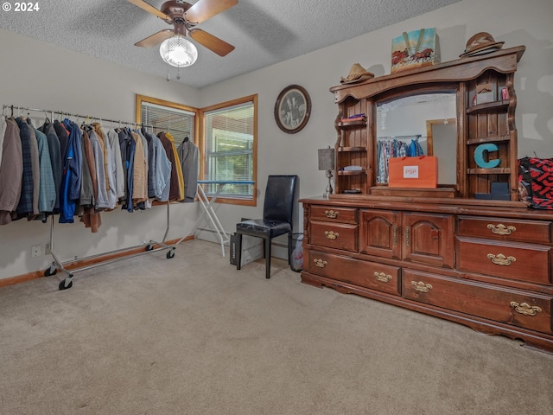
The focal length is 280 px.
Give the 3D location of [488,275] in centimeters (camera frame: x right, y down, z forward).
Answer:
(142, 45, 187)

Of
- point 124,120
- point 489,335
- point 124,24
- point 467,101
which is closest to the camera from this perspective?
point 489,335

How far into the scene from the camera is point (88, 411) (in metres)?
1.26

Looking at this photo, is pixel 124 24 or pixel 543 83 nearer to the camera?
pixel 543 83

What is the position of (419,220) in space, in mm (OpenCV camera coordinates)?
(1093, 96, 2139)

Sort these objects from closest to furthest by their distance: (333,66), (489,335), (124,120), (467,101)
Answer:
(489,335) < (467,101) < (333,66) < (124,120)

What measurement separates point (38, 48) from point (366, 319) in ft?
13.6

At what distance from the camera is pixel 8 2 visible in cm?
232

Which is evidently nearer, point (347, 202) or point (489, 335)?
point (489, 335)

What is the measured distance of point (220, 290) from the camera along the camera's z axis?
265 cm

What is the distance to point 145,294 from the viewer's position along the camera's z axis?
100 inches

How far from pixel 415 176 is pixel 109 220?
3.59 m

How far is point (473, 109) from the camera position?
7.18 ft

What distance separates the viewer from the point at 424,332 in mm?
1893

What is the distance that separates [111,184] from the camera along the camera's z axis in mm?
2869

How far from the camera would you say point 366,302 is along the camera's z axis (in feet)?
7.68

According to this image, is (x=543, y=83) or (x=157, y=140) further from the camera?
(x=157, y=140)

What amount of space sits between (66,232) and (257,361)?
9.48 feet

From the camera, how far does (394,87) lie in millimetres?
2523

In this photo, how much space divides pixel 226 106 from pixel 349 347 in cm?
376

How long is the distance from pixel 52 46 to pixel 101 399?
3.56 m

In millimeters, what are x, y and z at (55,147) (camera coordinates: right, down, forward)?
(-2041, -555, 2586)

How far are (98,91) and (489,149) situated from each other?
4.17 m
